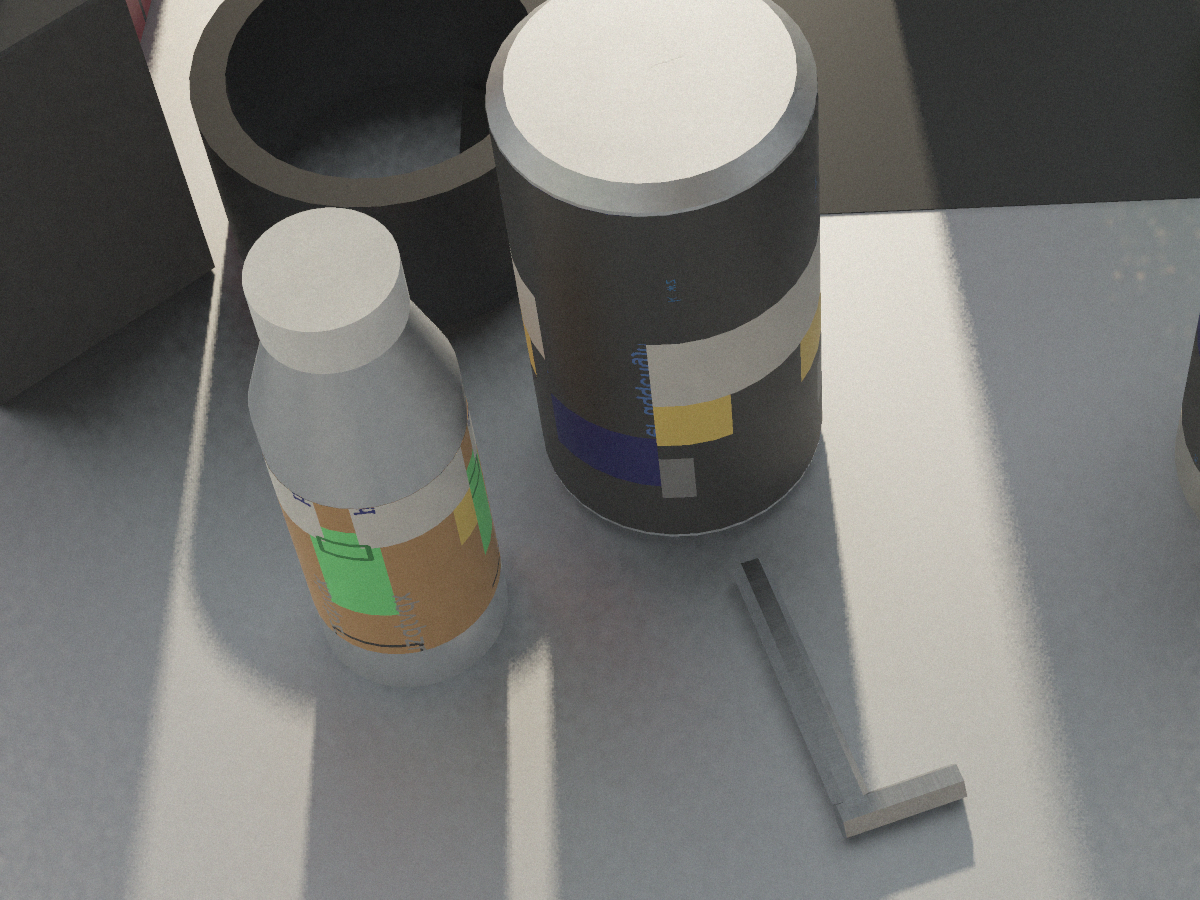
- Estimate the camera's range to the can at (666, 251). I need it in cm. Number only.
= 47.2
- camera to the hex key at (824, 725) distance pls
I need it in cm. Number only.
= 52.1
- how far is it the hex key at (824, 725) to point (17, 431)
I need it in cm. Number only.
= 21.4
- The bottle at (371, 451) is how far from the camera (cm)? Number only.
= 47.1
- What's farther from the viewpoint: point (360, 282) or point (17, 431)?
= point (17, 431)
